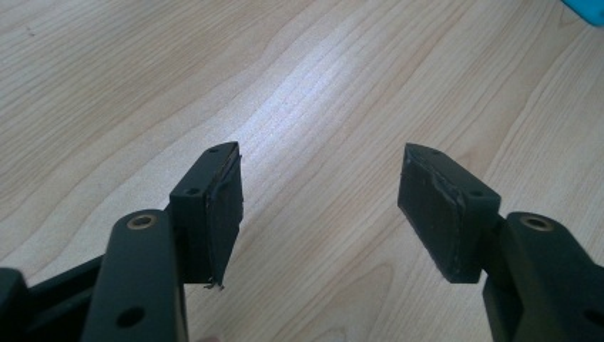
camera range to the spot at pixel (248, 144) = 0.156 m
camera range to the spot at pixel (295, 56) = 0.176 m
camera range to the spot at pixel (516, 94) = 0.193 m
